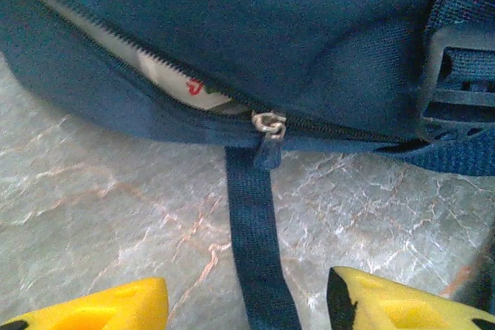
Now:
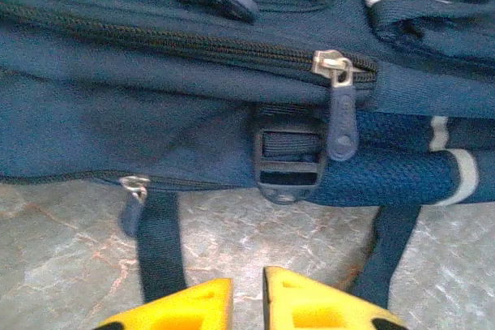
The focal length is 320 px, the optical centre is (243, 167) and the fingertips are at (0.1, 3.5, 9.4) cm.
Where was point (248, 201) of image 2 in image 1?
[343, 189]
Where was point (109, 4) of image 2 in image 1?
out of view
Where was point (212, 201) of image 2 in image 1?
[303, 188]
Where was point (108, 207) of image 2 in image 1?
[196, 190]
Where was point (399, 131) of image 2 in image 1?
out of view
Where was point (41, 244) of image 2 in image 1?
[133, 224]
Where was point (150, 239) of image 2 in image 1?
[242, 225]
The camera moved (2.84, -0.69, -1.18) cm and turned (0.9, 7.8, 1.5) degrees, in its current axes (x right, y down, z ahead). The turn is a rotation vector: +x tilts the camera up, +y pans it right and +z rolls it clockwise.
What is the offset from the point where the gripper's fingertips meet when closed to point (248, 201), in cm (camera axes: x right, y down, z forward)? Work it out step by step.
In image 1: (343, 189)
Lens distortion: small
Corrected for the turn = (343, 189) rotated by (-0.9, -7.8, -1.5) degrees = (298, 191)
Disparity in x = 298 − 248 = 50 px
Pixels from centre = 298 − 243 = 55 px
Depth = (focal length × move right − pixels from centre × move ahead) ÷ disparity = (320 × 2.84 − 55 × (-1.18)) ÷ 50 = (908.8 − (-64.9)) ÷ 50 = 973.7 ÷ 50 = 19.5 cm
Right of the camera = (x − centre x) × depth ÷ focal length = (248 − 243) × 19.5 ÷ 320 = 0.3 cm
Down from the camera = (y − centre y) × depth ÷ focal length = (201 − 167) × 19.5 ÷ 320 = 2.1 cm
Offset = (right, down, depth) − fingertips = (0.3, 2.1, 19.5) − (0.1, 3.5, 9.4) = (0.2, -1.4, 10.1) cm
Between the fingers? no
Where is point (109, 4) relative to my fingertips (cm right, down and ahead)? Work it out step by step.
In image 1: out of view, so can't triangulate
Estimated depth ≈ 10.3 cm
Right of the camera = (x − centre x) × depth ÷ focal length = (109 − 243) × 10.3 ÷ 320 = -4.3 cm
Down from the camera = (y − centre y) × depth ÷ focal length = (4 − 167) × 10.3 ÷ 320 = -5.2 cm
Offset = (right, down, depth) − fingertips = (-4.3, -5.2, 10.3) − (0.1, 3.5, 9.4) = (-4.4, -8.7, 0.9) cm
Between the fingers? no
